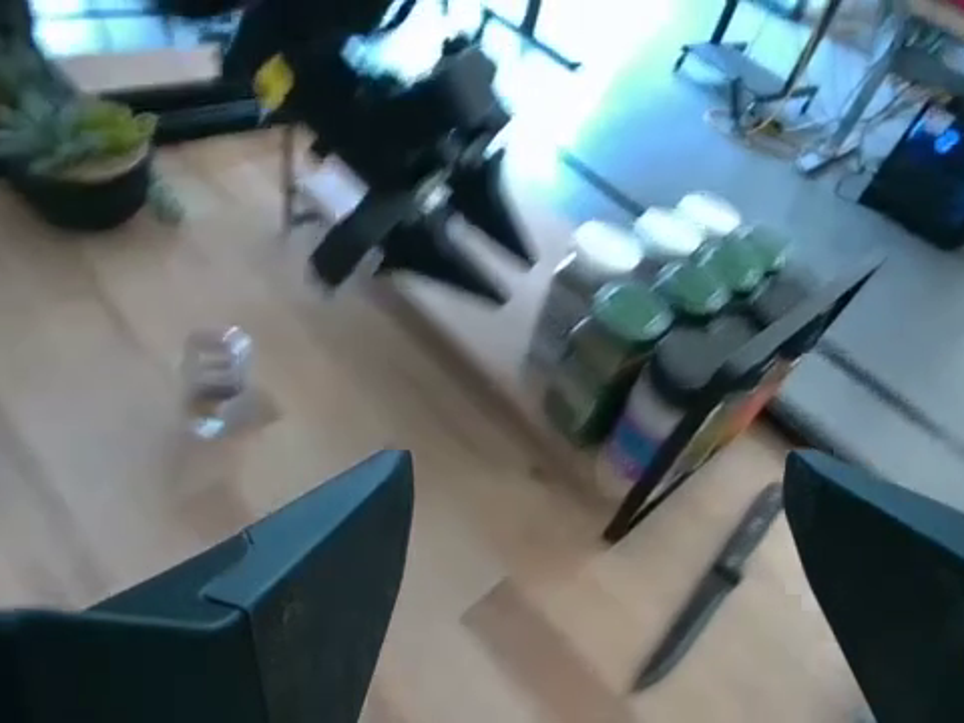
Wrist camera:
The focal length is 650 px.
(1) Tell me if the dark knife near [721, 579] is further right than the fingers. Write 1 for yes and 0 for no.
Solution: 1
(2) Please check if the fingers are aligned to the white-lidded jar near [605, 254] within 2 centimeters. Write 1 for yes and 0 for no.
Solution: 0
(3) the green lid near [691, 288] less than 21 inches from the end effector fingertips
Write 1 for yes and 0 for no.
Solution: 1
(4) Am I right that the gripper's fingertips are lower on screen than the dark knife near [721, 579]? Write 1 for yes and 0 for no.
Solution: 0.
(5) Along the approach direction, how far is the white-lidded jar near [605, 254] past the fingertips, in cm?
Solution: Roughly 31.2 centimeters ahead of the tips.
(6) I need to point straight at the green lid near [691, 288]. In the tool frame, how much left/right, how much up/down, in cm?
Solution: Aligning the claw with the green lid near [691, 288] in gripper coordinates takes 8.3 centimeters to the right and 4.2 centimeters down.
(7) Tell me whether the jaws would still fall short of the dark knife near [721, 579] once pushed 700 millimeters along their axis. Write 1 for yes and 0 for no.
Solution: 0
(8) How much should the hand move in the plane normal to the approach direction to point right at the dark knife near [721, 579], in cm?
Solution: Go 11.2 centimeters to the right and 23.6 centimeters down.
